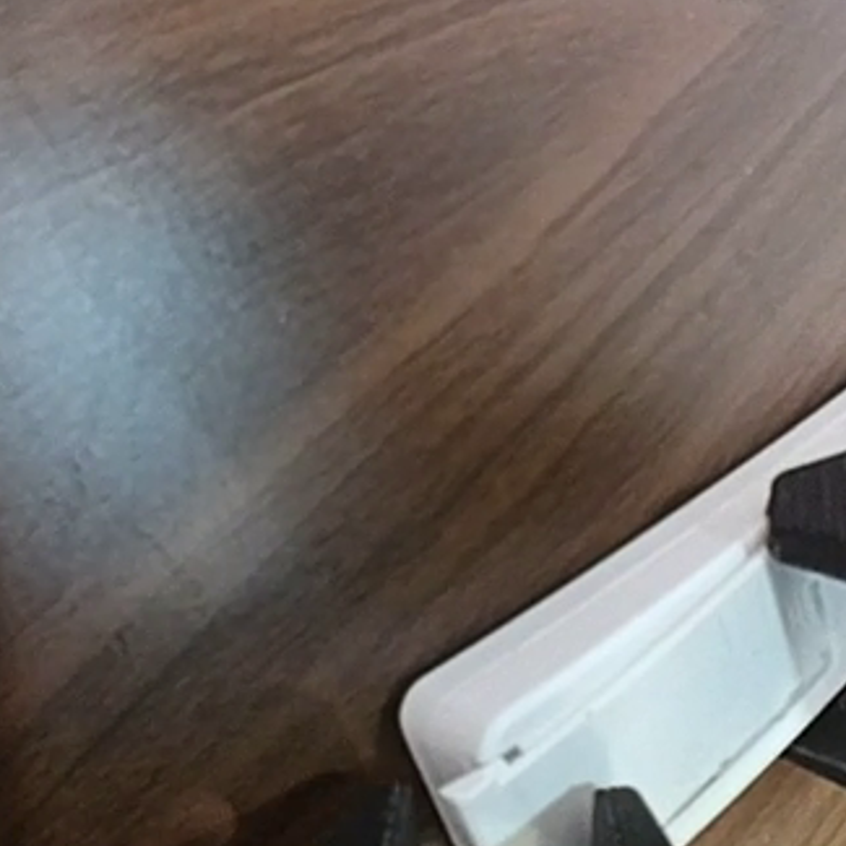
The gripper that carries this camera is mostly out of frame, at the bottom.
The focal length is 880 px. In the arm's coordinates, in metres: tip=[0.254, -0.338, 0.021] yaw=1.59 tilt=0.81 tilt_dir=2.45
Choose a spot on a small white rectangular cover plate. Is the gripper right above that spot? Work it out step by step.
Small white rectangular cover plate: at (665, 675)
Where the gripper would land: (503, 824)
Gap right in the image ~ 0.019 m
Gap up in the image ~ 0.017 m
Image right, in the arm's axes = (cos(yaw), sin(yaw)) = (cos(1.59), sin(1.59)) = (-0.019, 1.000)
Image up, in the arm's axes = (-sin(yaw), cos(yaw)) = (-1.000, -0.019)
Move = gap right * image right + gap up * image up = 0.019 * (-0.019, 1.000) + 0.017 * (-1.000, -0.019) = (-0.017, 0.019) m
Target = tip + move = (0.254, -0.338) + (-0.017, 0.019) = (0.237, -0.319) m
Distance to move = sqrt((-0.017)**2 + 0.019**2) = 0.025 m
Lined up (within 0.02 m)? 0.025 >= 0.02, so no
